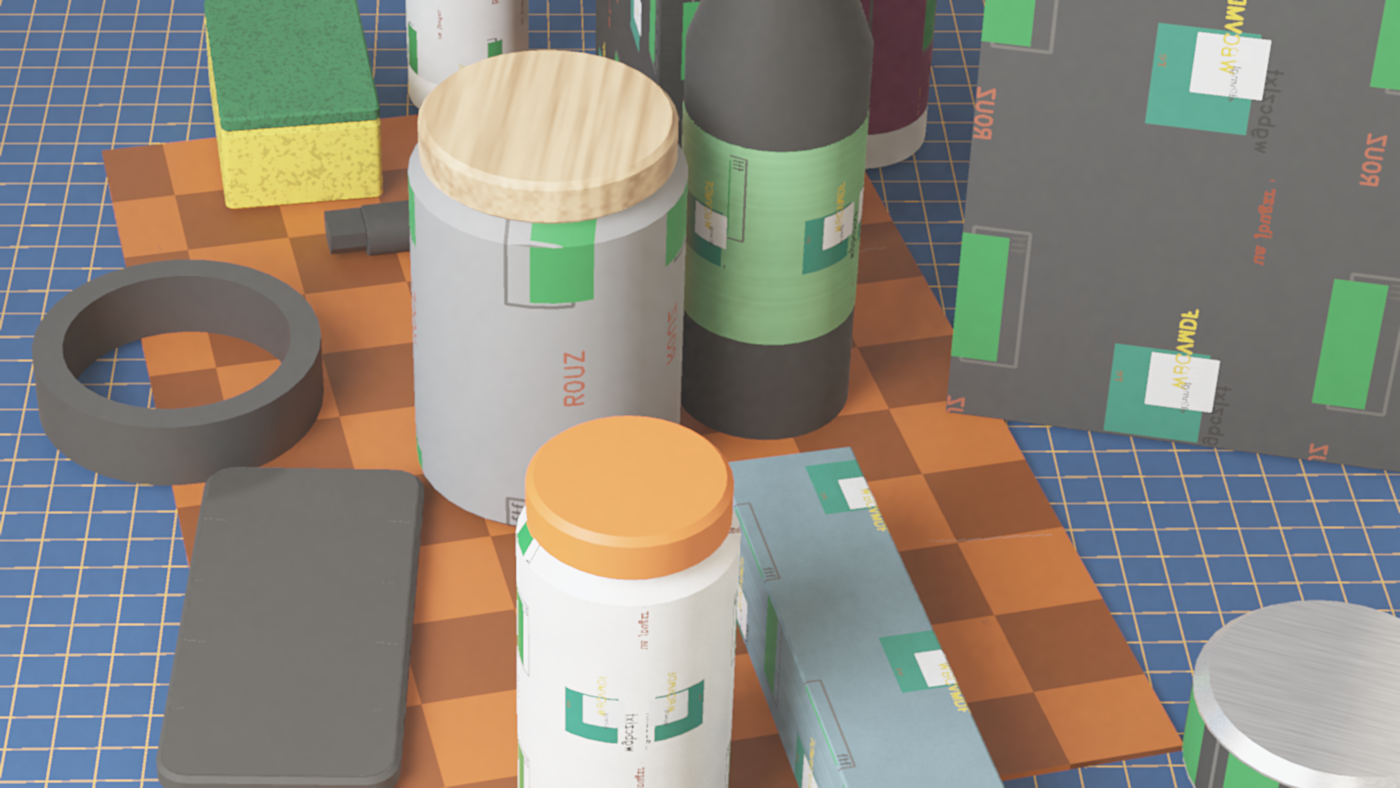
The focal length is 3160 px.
Would a 20 centimetres slot accommodate the roll of tape at (180,431) widthwise?
yes
How far from the camera would you say the phone at (295,631) is? Answer in cm.
96.9 centimetres
Which is closer: the jar at (541,264), the plug at (369,229)?
the jar
